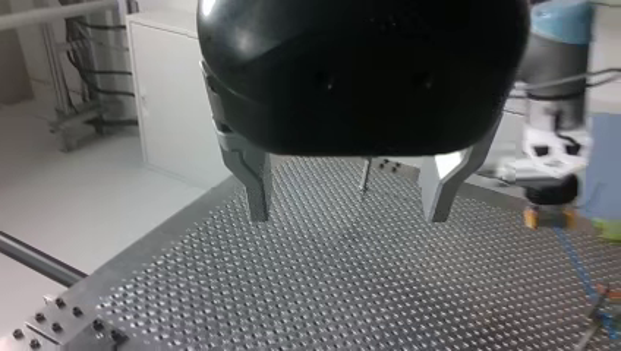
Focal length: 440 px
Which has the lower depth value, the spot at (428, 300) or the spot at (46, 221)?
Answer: The spot at (428, 300).
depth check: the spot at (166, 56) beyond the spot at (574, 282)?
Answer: Yes.
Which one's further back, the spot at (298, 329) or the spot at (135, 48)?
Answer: The spot at (135, 48).
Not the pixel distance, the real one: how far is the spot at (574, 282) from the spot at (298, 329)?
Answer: 472 millimetres.
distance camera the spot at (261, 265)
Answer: 695 millimetres.
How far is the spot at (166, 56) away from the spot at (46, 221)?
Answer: 818 millimetres.
